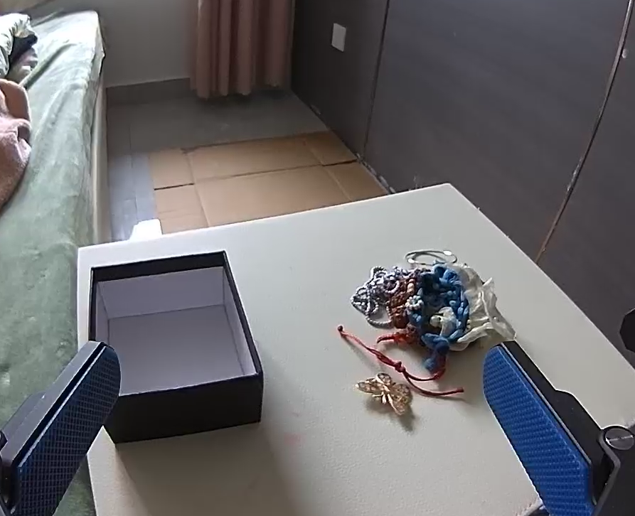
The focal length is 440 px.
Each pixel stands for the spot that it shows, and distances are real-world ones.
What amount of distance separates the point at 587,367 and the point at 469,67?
76.3 centimetres

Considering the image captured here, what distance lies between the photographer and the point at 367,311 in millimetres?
365

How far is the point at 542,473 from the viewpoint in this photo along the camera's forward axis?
2.99 inches

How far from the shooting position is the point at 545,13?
64.1 centimetres

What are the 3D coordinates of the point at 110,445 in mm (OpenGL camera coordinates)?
(-133, -126, -247)

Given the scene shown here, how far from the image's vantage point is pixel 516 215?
860mm

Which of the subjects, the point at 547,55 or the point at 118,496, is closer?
the point at 118,496

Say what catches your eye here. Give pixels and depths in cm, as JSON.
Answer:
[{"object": "black box", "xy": [173, 345], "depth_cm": 31.4}, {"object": "butterfly brooch", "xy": [387, 395], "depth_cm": 30.3}]

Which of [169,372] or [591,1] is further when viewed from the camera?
[591,1]

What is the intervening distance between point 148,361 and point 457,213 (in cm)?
36.2

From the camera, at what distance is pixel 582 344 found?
344mm

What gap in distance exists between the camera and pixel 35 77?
72.4 centimetres

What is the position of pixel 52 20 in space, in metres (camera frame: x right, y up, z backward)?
(-0.921, 0.809, -1.150)

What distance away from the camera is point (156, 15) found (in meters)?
1.446

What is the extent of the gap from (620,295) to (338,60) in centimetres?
117.9

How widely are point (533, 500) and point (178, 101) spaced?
1.823 meters

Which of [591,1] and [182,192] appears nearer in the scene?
[591,1]

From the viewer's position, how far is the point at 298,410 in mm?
291
